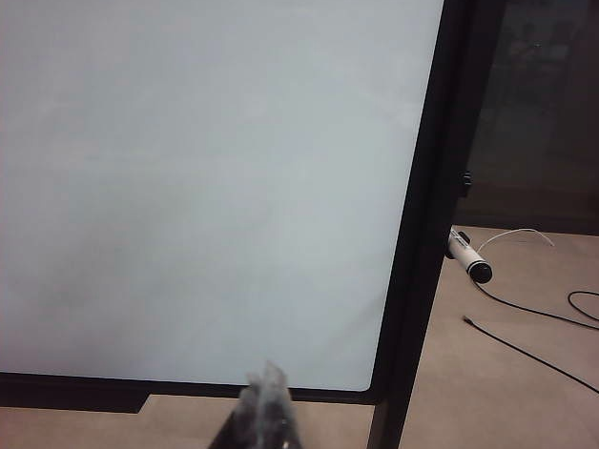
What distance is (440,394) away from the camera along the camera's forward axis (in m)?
1.33

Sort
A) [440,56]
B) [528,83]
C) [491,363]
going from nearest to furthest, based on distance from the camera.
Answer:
[440,56]
[491,363]
[528,83]

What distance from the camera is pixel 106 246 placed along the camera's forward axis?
359 mm

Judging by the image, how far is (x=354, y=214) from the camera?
1.134 feet

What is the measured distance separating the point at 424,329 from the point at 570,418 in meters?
1.25

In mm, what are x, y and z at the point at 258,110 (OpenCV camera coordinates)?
(-29, -83, 313)

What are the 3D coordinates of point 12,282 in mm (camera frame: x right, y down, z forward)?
(-244, 49, 373)

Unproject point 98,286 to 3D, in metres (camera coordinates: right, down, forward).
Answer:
(-0.171, 0.053, 0.374)

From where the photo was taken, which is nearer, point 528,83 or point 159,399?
point 159,399

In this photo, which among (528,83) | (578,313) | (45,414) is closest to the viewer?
(45,414)

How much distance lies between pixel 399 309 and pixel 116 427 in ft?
3.62

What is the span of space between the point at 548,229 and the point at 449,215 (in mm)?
2675

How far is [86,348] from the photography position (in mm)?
399

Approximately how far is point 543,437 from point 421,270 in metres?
1.19

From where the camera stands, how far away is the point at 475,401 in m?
1.32

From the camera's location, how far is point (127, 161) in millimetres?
330

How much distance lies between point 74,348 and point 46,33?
0.872ft

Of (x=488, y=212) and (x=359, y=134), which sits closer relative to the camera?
(x=359, y=134)

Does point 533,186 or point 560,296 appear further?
point 533,186

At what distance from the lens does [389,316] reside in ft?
1.25

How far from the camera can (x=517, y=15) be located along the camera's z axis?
213.1cm

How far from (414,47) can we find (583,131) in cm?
258.6

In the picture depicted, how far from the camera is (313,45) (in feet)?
0.97
